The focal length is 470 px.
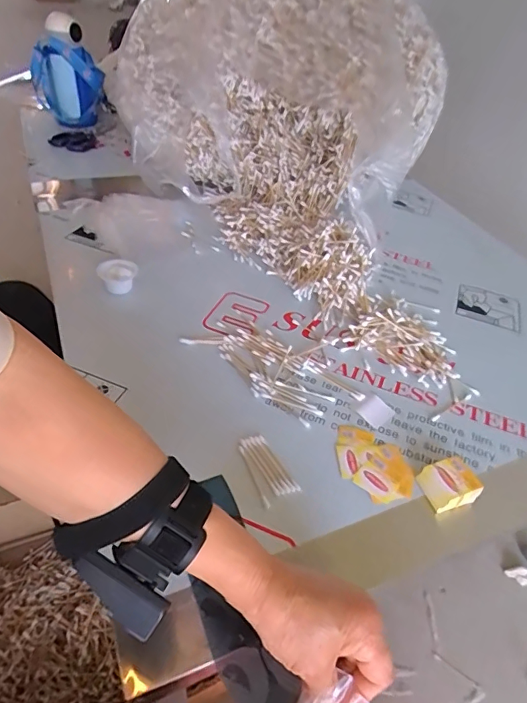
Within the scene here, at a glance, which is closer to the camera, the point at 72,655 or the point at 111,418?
the point at 111,418

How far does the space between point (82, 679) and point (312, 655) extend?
1.752 feet

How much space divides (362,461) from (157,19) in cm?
79.9

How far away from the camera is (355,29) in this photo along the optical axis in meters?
0.75

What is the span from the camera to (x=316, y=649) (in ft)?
0.99

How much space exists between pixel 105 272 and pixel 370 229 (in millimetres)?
384

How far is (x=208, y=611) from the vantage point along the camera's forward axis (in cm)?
37.3

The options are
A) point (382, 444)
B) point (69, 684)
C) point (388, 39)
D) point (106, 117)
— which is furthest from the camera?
point (106, 117)

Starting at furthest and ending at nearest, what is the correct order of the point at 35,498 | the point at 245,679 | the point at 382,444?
the point at 382,444, the point at 245,679, the point at 35,498

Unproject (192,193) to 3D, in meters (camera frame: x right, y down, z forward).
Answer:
(-0.118, -0.262, 0.776)

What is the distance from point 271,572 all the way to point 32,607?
58.6 cm

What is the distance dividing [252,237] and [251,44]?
345 mm

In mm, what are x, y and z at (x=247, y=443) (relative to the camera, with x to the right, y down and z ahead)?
(-17, 96, 486)

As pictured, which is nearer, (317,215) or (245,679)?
(245,679)

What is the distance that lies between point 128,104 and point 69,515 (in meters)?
0.81

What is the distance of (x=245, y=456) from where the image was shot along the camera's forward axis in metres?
0.48

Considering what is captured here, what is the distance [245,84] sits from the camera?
2.673 feet

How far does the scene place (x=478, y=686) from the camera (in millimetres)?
743

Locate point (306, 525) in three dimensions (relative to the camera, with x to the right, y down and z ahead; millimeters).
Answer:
(39, 160, 430)

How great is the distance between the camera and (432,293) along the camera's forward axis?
73.8 centimetres

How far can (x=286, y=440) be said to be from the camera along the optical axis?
499 millimetres

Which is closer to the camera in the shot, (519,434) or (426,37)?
(519,434)

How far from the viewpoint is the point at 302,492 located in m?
0.46
